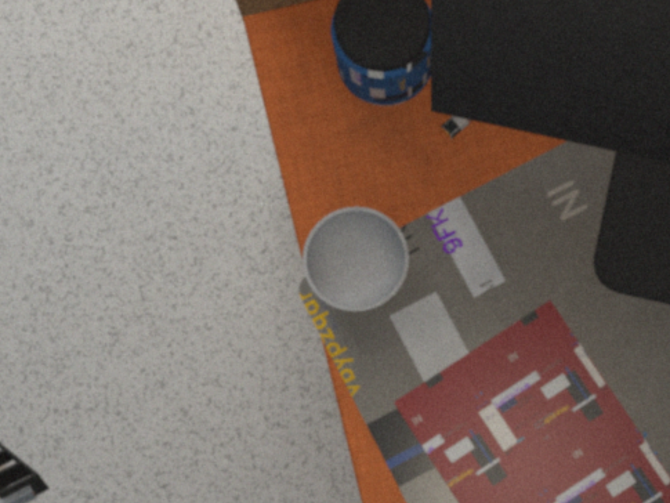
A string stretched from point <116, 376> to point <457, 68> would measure 100 centimeters.
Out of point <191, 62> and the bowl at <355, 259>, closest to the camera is the bowl at <355, 259>.
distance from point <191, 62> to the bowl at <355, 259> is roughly 81 centimeters
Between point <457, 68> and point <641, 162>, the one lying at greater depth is point <641, 162>.
